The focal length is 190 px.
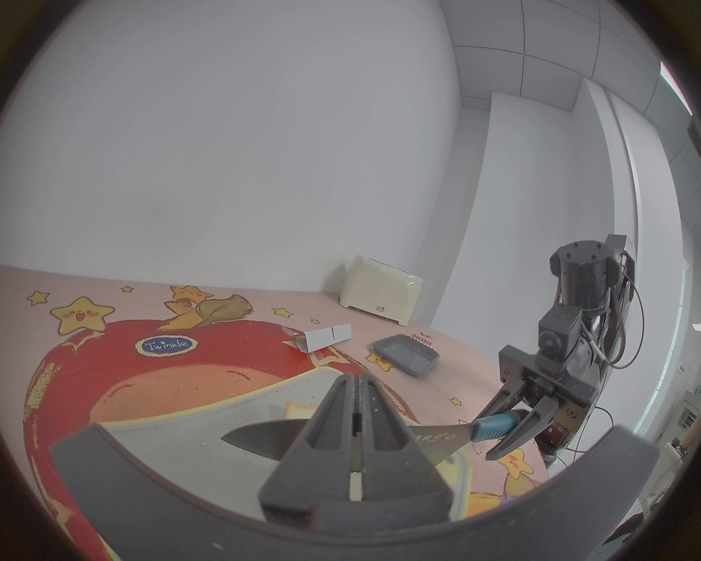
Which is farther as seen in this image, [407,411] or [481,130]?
[481,130]

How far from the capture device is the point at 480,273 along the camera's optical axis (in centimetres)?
121.5

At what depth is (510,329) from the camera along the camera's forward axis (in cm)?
108.6

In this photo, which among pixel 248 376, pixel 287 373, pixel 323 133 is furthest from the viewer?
pixel 323 133

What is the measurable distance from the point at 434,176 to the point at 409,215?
46.9cm

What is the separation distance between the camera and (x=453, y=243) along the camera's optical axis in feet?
4.49

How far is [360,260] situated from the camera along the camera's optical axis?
56.8 cm

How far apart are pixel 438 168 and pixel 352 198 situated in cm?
106.6

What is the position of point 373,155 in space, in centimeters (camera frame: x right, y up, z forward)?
(6.7, 43.4, 59.5)

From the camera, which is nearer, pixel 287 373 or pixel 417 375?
pixel 287 373

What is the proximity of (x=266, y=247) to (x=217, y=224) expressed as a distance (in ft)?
0.41

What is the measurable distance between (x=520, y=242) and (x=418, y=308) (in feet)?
3.00

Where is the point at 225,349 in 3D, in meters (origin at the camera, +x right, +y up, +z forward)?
(-0.147, -0.080, 0.188)

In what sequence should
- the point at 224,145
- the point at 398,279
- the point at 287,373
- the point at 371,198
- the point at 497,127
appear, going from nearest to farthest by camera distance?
1. the point at 287,373
2. the point at 224,145
3. the point at 398,279
4. the point at 371,198
5. the point at 497,127

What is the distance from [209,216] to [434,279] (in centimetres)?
144.8

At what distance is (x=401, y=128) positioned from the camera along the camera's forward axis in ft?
2.19

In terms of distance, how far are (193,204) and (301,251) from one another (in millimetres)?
287

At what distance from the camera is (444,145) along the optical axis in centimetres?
119.2

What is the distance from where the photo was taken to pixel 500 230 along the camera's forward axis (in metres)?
1.15

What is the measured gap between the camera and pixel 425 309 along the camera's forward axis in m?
1.44

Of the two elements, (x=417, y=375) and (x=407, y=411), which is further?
(x=417, y=375)

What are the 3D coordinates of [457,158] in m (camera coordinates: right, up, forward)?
(0.910, 1.068, 1.380)

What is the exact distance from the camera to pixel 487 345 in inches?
45.52
